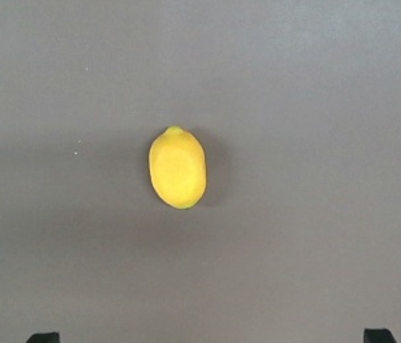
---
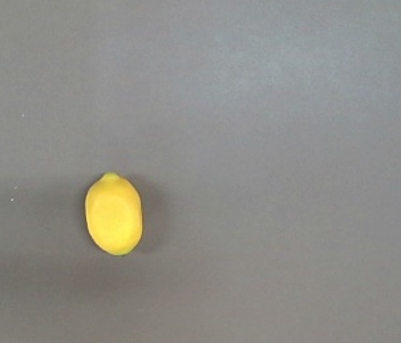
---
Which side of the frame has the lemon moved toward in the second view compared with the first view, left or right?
left
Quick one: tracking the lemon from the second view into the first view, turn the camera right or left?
right
